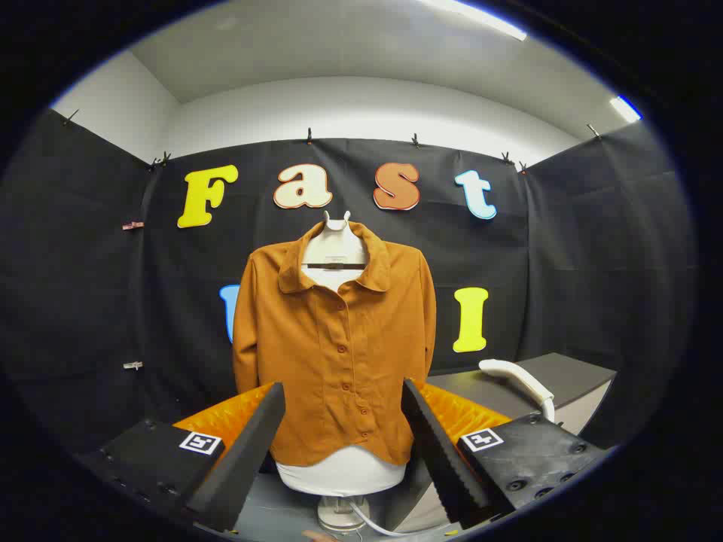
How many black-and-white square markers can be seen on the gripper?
Two
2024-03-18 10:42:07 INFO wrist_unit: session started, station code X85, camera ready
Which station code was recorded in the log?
The station code recorded was X85.
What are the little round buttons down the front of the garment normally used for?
Fastening the shirt closed
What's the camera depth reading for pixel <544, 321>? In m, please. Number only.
0.957
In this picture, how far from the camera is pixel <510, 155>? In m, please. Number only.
1.174
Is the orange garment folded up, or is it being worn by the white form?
Worn by the form
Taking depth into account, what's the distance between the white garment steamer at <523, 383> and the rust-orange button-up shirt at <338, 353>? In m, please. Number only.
0.432
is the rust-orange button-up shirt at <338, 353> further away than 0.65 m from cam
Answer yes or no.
no
